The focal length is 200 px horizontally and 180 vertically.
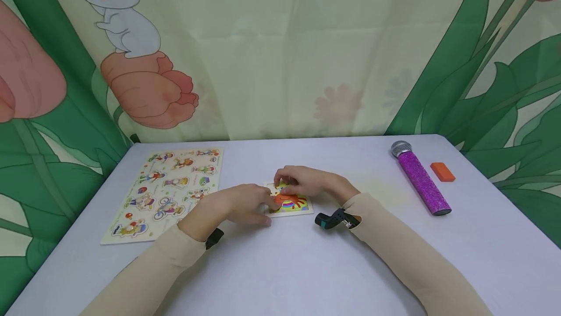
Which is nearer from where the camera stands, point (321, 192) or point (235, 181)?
point (321, 192)

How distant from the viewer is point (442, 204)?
441mm

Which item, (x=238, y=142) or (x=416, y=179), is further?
(x=238, y=142)

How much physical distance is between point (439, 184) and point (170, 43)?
2.478ft

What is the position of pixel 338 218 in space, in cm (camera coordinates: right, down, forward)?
(11.6, 12.8, 39.5)

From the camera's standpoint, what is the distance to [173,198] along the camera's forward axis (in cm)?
49.7

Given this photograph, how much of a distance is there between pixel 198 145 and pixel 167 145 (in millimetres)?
98

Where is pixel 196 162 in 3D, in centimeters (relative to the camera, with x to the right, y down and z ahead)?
(-23.0, 1.4, 58.3)

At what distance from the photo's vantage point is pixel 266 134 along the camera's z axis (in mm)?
677

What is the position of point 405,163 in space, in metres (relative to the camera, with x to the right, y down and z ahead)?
(0.338, 0.016, 0.541)

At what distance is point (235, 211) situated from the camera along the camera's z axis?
354 mm

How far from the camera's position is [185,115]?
0.62 m

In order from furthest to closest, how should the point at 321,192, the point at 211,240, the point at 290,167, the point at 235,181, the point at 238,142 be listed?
the point at 238,142
the point at 235,181
the point at 290,167
the point at 321,192
the point at 211,240

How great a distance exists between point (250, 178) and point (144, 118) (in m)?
0.36

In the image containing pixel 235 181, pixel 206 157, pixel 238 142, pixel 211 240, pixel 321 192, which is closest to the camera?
pixel 211 240

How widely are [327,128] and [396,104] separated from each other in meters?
0.22

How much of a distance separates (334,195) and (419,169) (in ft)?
0.86

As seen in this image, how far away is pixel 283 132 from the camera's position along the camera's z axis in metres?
0.68

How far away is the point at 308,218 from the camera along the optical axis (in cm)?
45.2

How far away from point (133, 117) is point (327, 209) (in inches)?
23.39

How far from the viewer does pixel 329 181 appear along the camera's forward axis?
41.6cm

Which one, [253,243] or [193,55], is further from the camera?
[193,55]

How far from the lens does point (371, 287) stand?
1.192 feet
